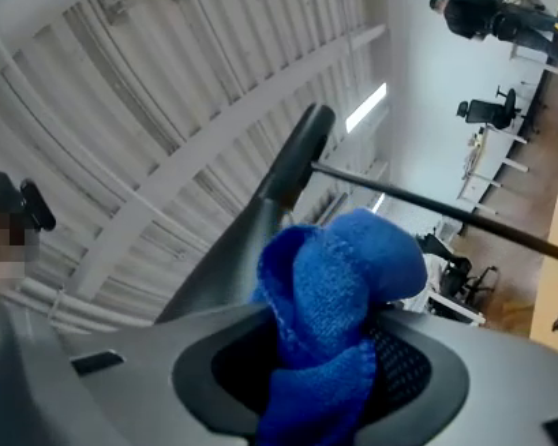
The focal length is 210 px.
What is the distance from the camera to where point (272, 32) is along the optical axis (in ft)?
5.370

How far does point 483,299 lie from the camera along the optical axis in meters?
1.618

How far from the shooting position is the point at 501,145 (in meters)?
2.151

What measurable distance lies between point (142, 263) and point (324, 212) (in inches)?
126.63

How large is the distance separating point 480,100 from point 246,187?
3920 millimetres

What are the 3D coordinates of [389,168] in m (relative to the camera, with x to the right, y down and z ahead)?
(2.960, -1.452, 4.859)

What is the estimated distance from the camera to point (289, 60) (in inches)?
76.99

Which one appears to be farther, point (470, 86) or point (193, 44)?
point (470, 86)

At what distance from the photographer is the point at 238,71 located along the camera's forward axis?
1705 millimetres

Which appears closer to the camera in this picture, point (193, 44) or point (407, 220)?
point (193, 44)

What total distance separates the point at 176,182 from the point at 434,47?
12.940 feet

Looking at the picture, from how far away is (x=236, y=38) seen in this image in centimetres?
149.6

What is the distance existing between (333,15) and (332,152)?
2.168 m

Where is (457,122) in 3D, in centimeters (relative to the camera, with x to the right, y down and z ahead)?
(318.3, -179.1, 253.7)

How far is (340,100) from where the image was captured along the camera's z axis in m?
2.856

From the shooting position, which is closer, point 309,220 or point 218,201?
point 218,201

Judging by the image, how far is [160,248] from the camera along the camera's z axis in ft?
7.050

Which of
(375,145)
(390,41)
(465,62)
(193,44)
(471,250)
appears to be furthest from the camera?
(375,145)

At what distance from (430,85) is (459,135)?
1156 mm

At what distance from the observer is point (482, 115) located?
1.897m

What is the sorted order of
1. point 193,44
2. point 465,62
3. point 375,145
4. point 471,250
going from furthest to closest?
point 375,145 → point 471,250 → point 465,62 → point 193,44

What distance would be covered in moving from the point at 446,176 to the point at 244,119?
4567mm

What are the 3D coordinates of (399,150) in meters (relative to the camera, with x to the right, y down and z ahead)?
(2.839, -1.712, 4.142)
